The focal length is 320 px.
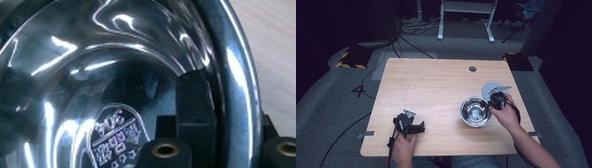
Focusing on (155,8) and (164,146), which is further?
(155,8)

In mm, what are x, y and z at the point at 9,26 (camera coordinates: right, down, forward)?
(-69, -30, 171)

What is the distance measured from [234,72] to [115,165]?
0.096m

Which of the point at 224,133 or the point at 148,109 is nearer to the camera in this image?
the point at 224,133

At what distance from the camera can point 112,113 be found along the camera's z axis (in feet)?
0.542

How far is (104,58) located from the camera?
0.557 feet

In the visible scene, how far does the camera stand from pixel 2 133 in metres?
0.174

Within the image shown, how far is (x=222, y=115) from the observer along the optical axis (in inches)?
3.01

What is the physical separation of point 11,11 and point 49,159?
0.253 feet

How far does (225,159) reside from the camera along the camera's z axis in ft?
0.238

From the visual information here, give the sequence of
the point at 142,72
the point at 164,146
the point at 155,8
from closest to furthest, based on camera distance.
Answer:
the point at 164,146, the point at 155,8, the point at 142,72

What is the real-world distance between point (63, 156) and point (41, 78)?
0.141ft

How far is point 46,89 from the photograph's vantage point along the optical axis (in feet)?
0.582

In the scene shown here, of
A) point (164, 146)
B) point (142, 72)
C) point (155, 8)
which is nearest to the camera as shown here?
point (164, 146)

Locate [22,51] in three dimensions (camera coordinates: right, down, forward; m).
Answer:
(-0.064, -0.017, 0.175)

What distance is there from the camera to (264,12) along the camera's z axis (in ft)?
0.666

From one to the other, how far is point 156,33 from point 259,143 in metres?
0.086

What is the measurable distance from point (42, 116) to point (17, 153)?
0.022m

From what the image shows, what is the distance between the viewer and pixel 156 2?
0.135 meters

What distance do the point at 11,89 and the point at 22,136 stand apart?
0.025 m

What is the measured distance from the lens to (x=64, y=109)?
17.5 cm

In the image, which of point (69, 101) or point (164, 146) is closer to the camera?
point (164, 146)

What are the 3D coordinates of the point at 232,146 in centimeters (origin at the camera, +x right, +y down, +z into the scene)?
(1.9, 1.4, 7.2)
